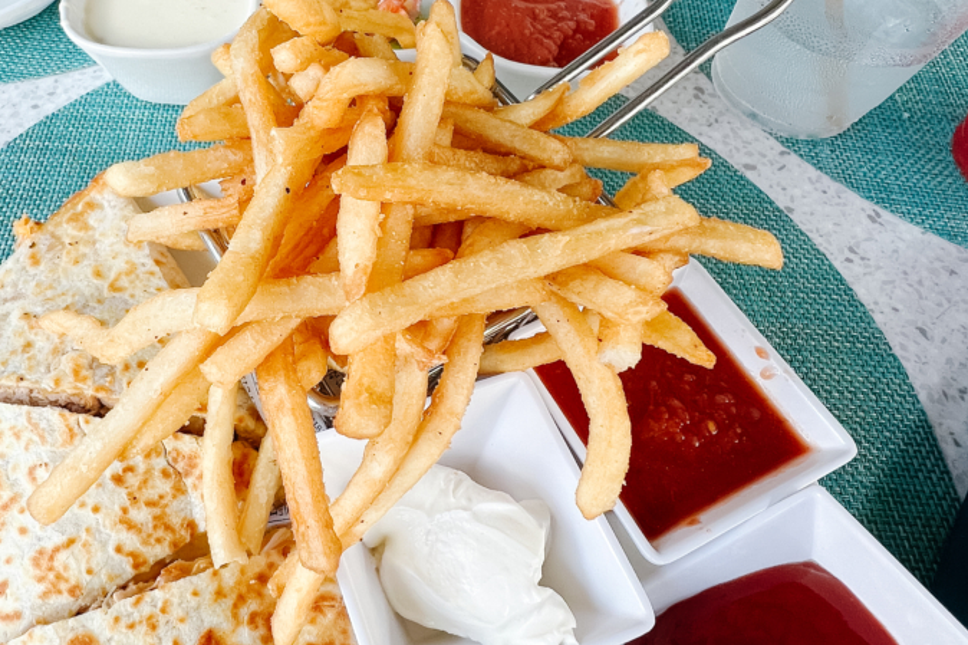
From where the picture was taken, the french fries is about 28 centimeters away.
